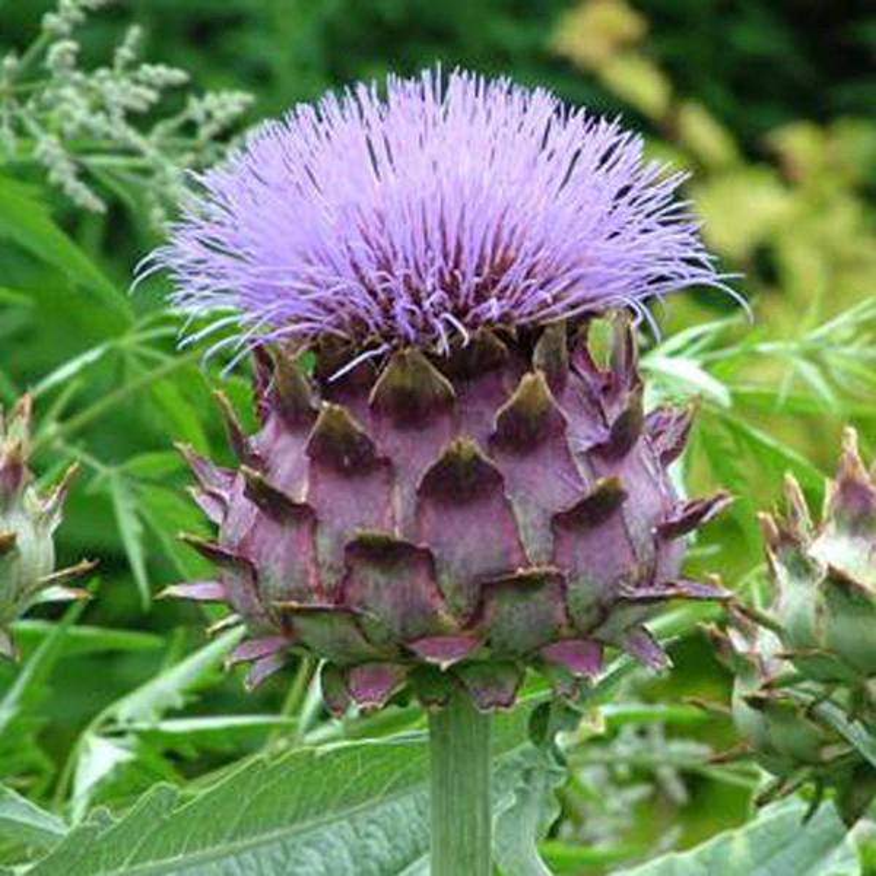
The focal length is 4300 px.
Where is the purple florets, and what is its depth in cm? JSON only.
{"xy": [431, 221], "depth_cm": 77.4}
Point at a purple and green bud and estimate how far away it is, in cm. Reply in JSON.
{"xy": [440, 392], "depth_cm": 76.2}
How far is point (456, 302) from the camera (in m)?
0.773
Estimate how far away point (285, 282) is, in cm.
77.4
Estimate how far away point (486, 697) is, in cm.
75.2
